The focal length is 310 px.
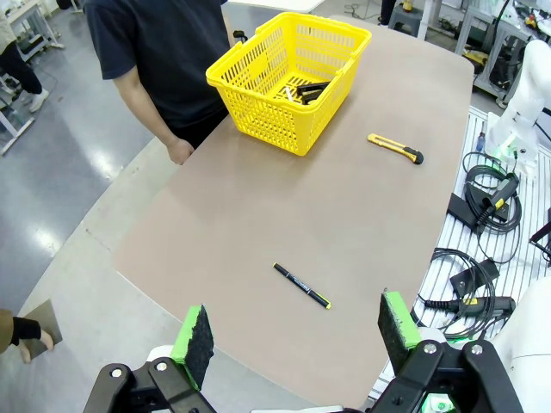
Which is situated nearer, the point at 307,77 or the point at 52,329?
the point at 307,77

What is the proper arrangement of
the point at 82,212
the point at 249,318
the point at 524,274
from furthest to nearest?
the point at 82,212, the point at 524,274, the point at 249,318

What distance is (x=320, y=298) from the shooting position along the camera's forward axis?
549mm

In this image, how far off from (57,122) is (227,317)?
8.951 ft

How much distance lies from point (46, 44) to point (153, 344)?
4.38 meters

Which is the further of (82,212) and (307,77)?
(82,212)

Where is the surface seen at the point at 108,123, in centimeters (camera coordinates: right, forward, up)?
(-131.5, 216.6, 68.7)

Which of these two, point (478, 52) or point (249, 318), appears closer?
point (249, 318)

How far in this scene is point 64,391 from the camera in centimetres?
119.6

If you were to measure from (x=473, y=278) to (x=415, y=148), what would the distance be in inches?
14.22

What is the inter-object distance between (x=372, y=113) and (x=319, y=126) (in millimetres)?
194

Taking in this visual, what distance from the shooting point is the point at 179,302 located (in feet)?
1.86

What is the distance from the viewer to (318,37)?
730 millimetres

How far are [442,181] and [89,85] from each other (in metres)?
3.08

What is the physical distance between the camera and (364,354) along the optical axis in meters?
0.50

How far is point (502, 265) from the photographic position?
685 millimetres

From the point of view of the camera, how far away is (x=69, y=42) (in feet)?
10.24

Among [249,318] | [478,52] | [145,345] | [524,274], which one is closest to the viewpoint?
[249,318]

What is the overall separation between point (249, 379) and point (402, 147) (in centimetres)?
110.0

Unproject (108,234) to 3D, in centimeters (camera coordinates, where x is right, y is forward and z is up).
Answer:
(-97.6, 165.3, -14.3)

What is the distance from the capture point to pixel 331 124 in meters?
0.76

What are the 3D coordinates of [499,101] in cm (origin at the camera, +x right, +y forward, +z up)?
(180.7, 192.6, 86.7)

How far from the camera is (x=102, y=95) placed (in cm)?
237.8
